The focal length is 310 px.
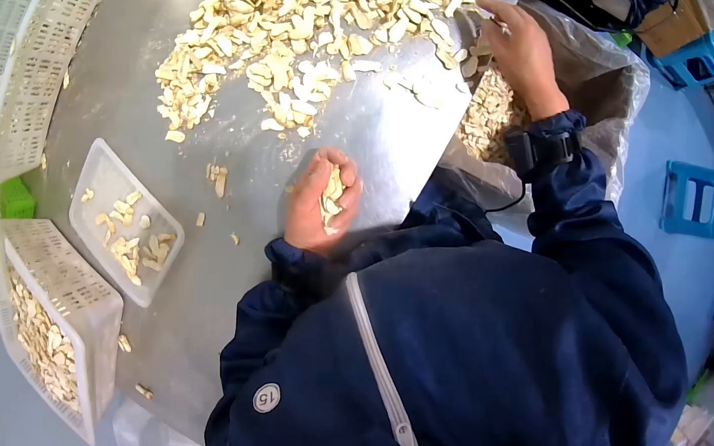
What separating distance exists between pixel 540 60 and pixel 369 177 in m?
0.271

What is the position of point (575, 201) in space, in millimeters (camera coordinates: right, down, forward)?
(256, -19, 295)

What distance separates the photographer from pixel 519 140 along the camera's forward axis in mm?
330

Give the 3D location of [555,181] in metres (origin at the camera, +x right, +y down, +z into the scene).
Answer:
(0.232, -0.043, 0.304)

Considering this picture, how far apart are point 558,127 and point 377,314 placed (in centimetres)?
27.6

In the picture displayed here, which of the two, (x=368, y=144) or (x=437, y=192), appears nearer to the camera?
(x=368, y=144)

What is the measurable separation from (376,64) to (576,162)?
28.5 centimetres

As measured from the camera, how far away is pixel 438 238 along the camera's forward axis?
0.391 meters

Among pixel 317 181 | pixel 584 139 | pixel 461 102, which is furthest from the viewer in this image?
pixel 584 139

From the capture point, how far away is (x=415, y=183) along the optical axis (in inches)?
16.27

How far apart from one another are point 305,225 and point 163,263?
0.910 ft

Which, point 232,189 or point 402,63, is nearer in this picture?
point 402,63

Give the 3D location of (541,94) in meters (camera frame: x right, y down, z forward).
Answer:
(0.216, -0.141, 0.287)

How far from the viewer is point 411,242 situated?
0.384 metres

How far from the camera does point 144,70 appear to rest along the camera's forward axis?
1.241 feet

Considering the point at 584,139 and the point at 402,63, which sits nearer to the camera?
the point at 402,63

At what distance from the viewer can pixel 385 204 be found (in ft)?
1.385

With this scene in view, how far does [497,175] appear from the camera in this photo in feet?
1.601

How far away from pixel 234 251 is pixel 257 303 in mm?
102

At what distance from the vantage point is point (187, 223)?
1.423 feet

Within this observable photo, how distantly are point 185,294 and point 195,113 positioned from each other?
0.987 feet

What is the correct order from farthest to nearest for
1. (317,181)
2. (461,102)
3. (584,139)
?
(584,139) → (461,102) → (317,181)

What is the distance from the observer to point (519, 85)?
30.3cm
